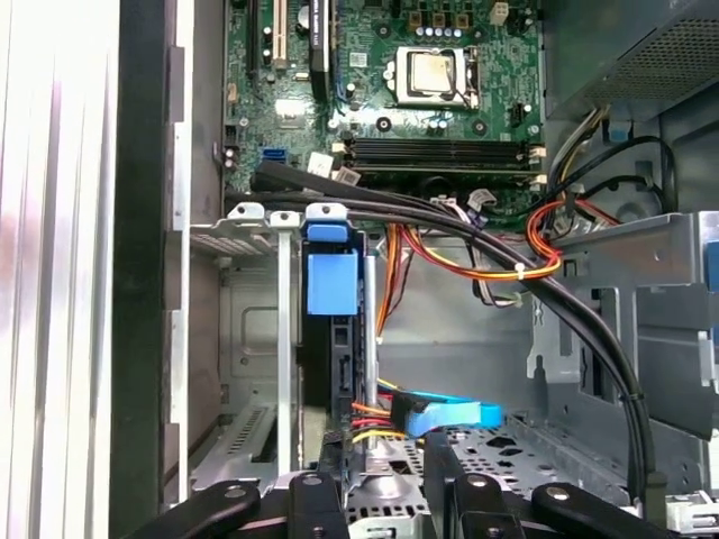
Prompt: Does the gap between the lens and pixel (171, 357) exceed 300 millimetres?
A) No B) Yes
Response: A

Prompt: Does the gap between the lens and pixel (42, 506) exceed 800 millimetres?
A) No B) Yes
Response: A

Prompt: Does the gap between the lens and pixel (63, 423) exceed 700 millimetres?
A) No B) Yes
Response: A

